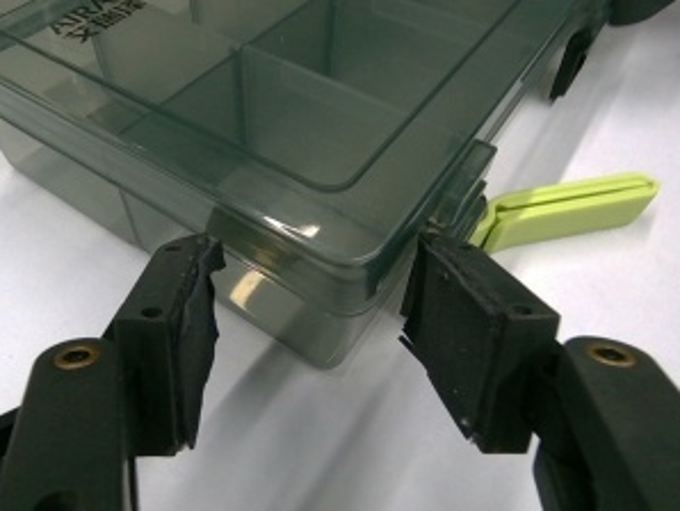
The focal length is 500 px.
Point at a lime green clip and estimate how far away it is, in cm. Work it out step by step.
Location: (553, 211)
Opposite edges: (559, 186), (568, 232)
Size in the image = √((568 - 559)² + (232 - 186)²) = 47 px
Real size ≈ 1.4 cm
Depth = focal length · real size / size in the image = 500 · 1.4 / 47 = 14.9 cm
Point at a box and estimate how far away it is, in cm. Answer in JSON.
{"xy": [279, 124], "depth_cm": 10.4}
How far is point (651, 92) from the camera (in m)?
0.196
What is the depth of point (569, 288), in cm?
14.0
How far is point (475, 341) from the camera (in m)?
0.076
